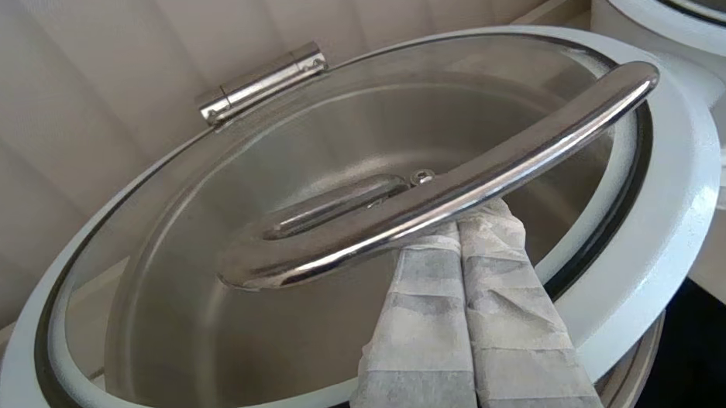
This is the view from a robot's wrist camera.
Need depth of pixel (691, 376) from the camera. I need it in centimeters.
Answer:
The camera is 30.7 cm from pixel (691, 376).
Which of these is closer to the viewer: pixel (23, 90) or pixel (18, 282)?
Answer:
That's pixel (23, 90).
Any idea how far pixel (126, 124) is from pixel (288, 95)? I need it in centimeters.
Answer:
Straight line: 14.4 cm.
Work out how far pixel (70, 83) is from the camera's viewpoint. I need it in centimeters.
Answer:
Its depth is about 41.9 cm.
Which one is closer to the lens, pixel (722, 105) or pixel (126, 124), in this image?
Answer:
Should be pixel (722, 105).
